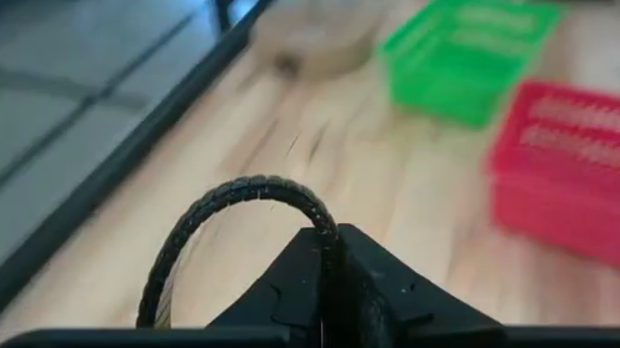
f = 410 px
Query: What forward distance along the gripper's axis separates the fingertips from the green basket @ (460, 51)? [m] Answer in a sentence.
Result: Only counting the approach direction, the green basket @ (460, 51) is forward of the fingertip plane by 0.351 meters.
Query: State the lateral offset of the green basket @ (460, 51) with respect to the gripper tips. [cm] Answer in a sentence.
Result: The off-center distance of the green basket @ (460, 51) from the gripper centerline is 16.8 centimeters right.
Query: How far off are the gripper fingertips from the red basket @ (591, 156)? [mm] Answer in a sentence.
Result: The distance separating the red basket @ (591, 156) from the fingertips is 291 millimeters.
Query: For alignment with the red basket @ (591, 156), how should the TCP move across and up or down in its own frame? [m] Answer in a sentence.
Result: The in-plane displacement from the gripper axis to the red basket @ (591, 156) amounts to 0.215 meters right and 0.036 meters down.
